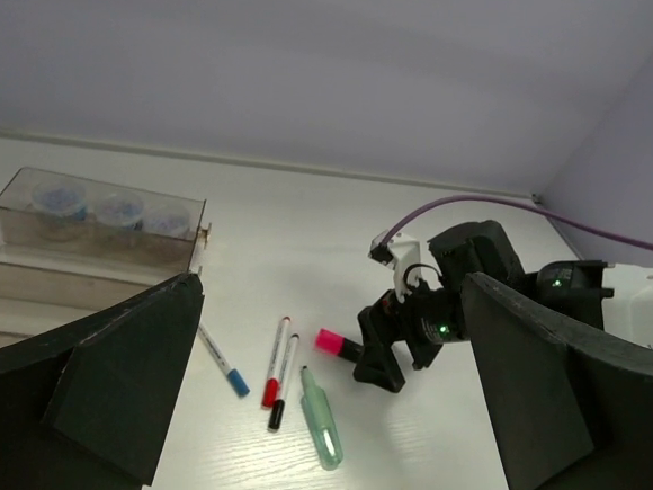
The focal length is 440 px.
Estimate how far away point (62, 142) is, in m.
0.690
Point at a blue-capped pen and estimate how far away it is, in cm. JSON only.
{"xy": [233, 375], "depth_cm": 49.6}
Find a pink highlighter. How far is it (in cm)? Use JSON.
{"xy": [328, 341], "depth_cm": 56.3}
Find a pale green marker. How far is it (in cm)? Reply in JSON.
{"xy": [315, 406], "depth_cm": 49.9}
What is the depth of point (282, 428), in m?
0.480
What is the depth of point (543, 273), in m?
0.431
